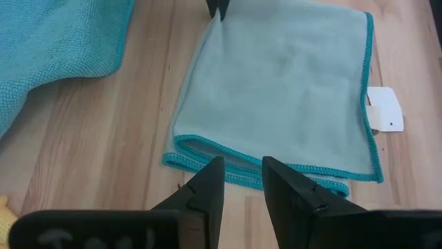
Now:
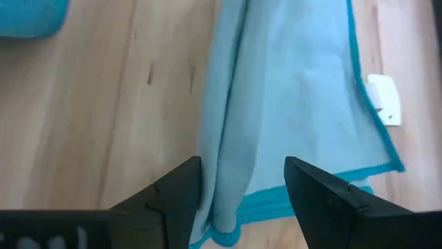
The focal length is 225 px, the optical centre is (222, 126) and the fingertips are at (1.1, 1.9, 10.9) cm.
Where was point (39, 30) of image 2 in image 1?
[106, 71]
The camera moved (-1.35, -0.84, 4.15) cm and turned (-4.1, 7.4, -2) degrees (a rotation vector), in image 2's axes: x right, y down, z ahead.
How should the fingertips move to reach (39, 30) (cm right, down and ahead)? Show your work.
Same point in image 1: (106, 71)
Lens distortion: small
Corrected for the turn = (106, 71) rotated by (4.1, -7.4, 2) degrees = (66, 43)
Parallax in x = 66 - 39 = 27 px
Pixels from centre = 66 - 222 = -156 px
Depth = (focal length * move right - pixels from centre * move ahead) / parallax = (225 * (-1.35) - (-156) * 4.15) / 27 = (-303.75 - (-647.4)) / 27 = 343.65 / 27 = 12.7 cm
Right of the camera: about -10.5 cm
Down from the camera: about -5.5 cm
Offset = (right, down, depth) - fingertips = (-10.5, -5.5, 12.7) - (1.1, 1.9, 10.9) = (-11.6, -7.4, 1.8) cm
Between the fingers? no
